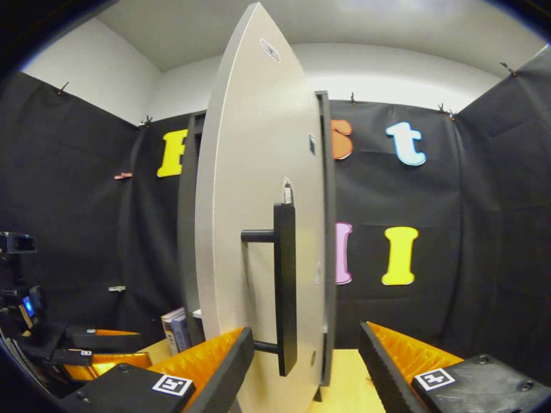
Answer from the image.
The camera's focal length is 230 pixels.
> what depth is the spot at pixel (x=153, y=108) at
142.7 centimetres.
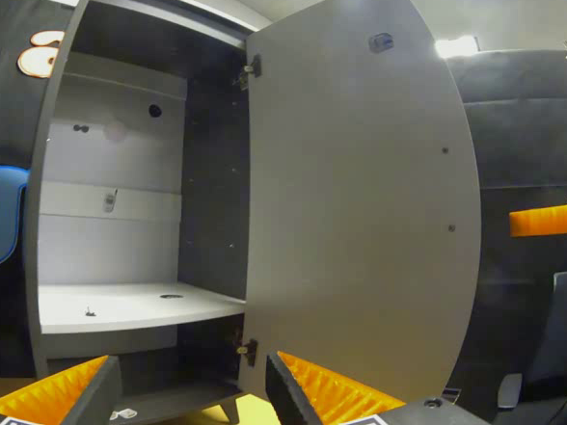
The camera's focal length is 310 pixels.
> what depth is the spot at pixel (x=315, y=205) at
45.1 centimetres.
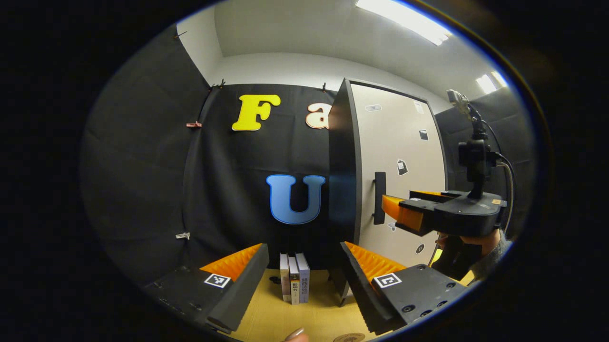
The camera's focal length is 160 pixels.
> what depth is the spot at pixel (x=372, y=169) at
39.0 centimetres.
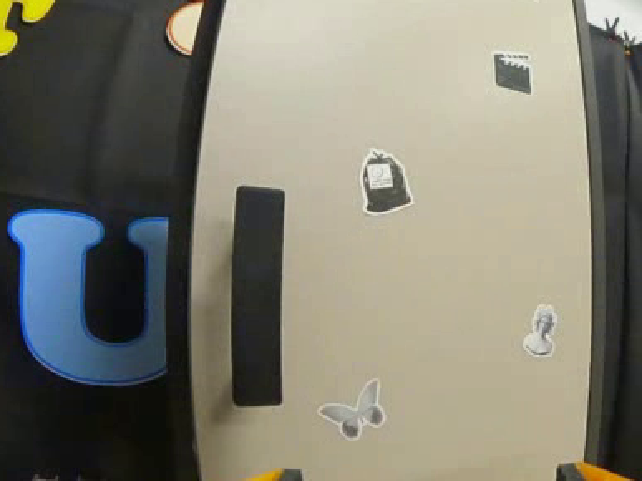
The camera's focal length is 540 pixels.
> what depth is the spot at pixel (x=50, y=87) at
81.7 centimetres.
